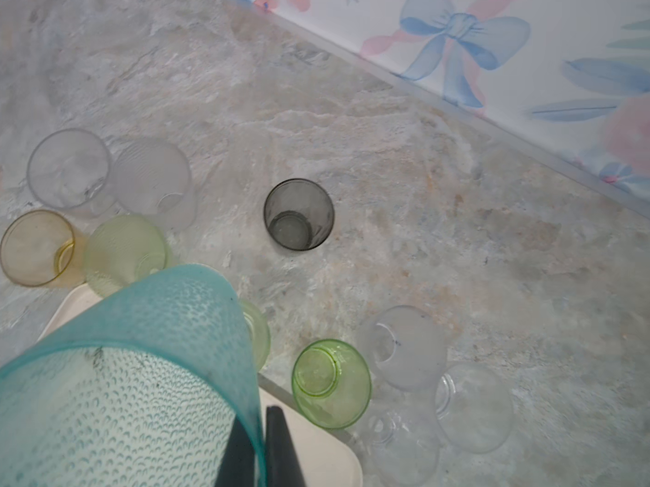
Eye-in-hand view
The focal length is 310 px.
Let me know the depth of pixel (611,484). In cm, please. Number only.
41.6
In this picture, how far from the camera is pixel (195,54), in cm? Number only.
42.5
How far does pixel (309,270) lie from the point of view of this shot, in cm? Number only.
39.2
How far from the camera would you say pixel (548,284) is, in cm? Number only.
45.8
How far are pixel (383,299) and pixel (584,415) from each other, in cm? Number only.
25.4
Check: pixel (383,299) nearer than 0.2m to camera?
No.
